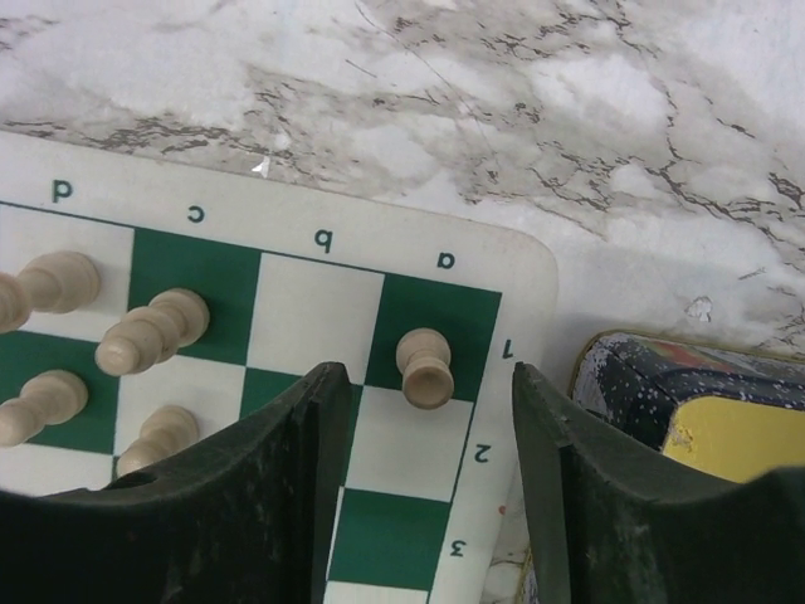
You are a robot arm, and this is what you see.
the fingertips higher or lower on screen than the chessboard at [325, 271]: Lower.
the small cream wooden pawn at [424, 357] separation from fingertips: 0.5 cm.
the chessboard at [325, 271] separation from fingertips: 4.7 cm.
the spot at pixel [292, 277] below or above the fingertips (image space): Above.
